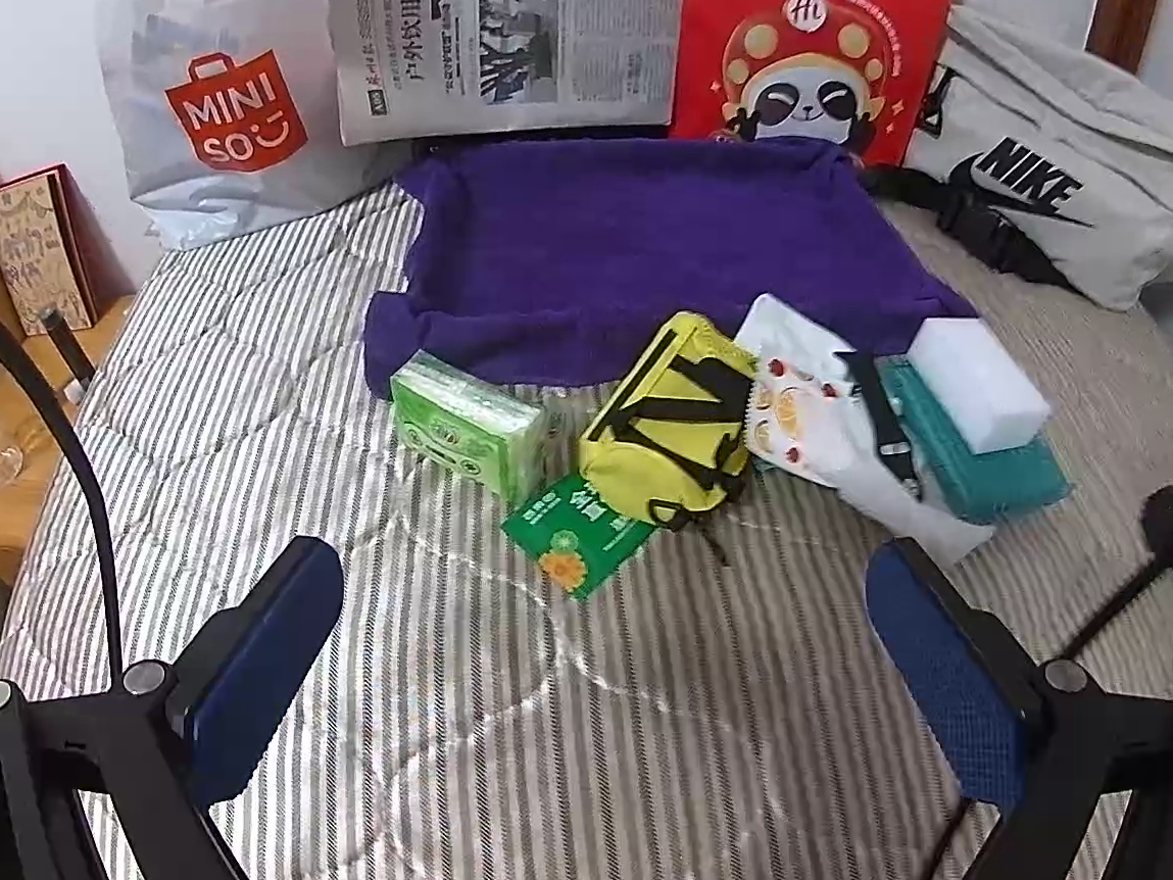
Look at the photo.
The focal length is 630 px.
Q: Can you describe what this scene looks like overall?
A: Several small items, including a yellow and black pouch, a green package and a white block, lie on a striped quilted cover in front of a purple cloth. Behind them are a plastic shopping bag, a newspaper, a red panda-print item and a pale Nike bag. Two gripper fingers with blue pads reach in from the bottom corners.
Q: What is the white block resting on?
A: A teal block-like item
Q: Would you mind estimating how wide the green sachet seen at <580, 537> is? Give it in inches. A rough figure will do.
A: 2 in
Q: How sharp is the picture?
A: It is a little soft and grainy, but the main objects and large lettering are still clear.
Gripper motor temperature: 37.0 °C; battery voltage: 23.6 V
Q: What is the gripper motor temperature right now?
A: The gripper motor temperature is 37.0 °C.
